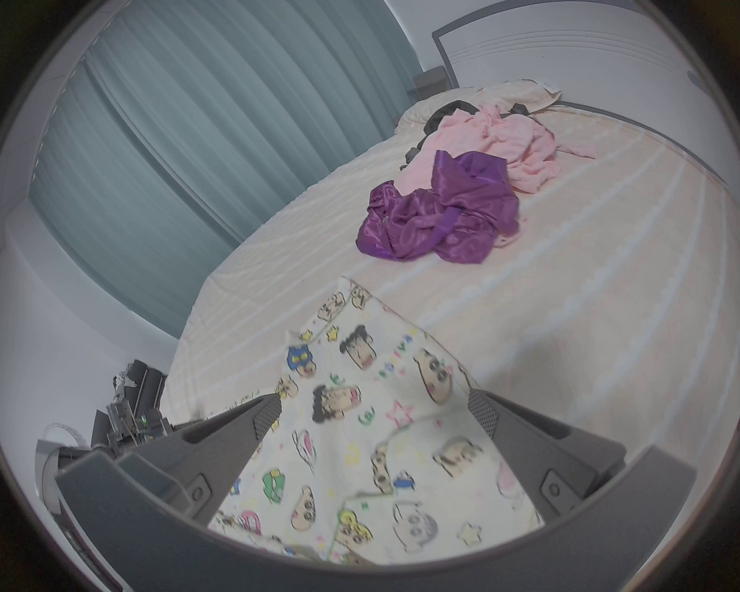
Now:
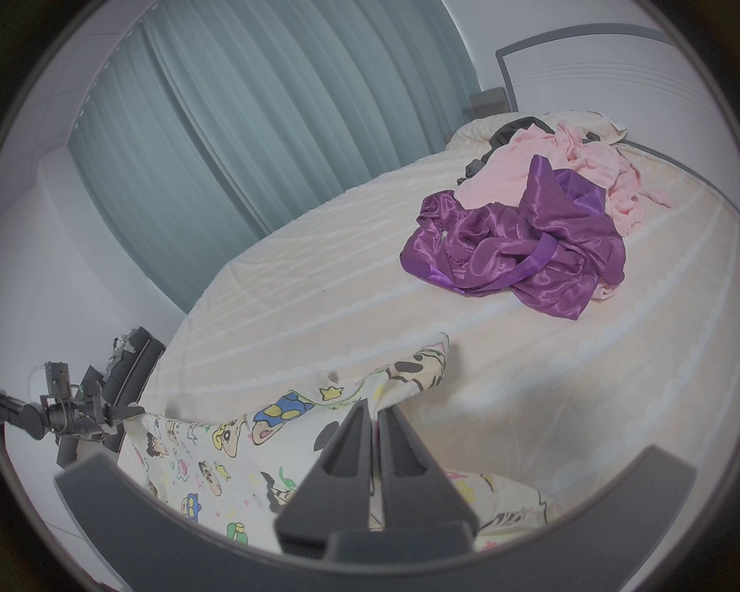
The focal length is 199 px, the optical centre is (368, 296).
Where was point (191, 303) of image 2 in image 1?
[180, 324]
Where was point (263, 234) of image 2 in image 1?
[236, 243]
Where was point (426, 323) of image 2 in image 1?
[377, 286]
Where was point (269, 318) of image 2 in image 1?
[263, 311]
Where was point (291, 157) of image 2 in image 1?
[250, 164]
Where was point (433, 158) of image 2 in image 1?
[382, 146]
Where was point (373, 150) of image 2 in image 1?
[327, 145]
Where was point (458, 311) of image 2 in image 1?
[398, 273]
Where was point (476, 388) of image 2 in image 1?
[411, 319]
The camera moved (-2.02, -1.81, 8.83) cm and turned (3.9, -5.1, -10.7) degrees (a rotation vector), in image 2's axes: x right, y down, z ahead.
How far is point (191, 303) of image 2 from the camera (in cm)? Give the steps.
Match in image 1: (180, 324)
Lens distortion: too large to triangulate
Estimated depth ≈ 169.4 cm
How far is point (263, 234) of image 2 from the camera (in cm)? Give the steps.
Match in image 1: (236, 243)
Lens distortion: too large to triangulate
Estimated depth ≈ 133.9 cm
